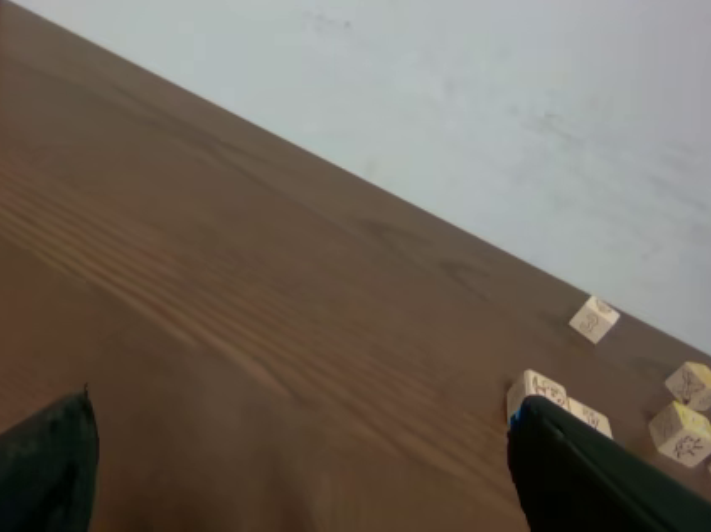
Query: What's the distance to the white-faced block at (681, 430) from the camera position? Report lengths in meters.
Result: It's about 0.409 m away.
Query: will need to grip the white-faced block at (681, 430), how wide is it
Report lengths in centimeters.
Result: About 4.5 cm.
